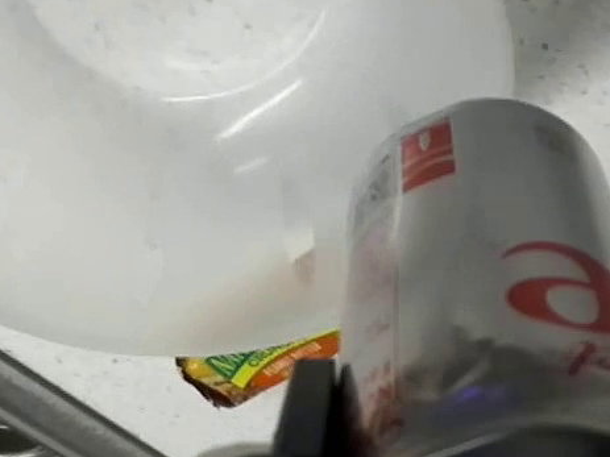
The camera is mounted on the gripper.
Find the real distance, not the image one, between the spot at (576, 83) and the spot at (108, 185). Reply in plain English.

Close to 17.8 cm.

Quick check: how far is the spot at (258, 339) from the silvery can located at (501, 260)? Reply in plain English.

It comes to 19.7 cm.

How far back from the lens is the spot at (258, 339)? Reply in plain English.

Depth: 33.7 cm.

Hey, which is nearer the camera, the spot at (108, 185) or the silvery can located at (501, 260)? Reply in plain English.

The silvery can located at (501, 260), it seems.

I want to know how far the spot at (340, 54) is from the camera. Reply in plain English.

Roughly 34.7 cm from the viewpoint.

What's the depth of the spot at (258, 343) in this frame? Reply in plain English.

Its depth is about 33.6 cm.

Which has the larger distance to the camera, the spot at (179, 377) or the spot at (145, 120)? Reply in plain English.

I'd go with the spot at (179, 377).

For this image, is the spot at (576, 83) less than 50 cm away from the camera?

yep

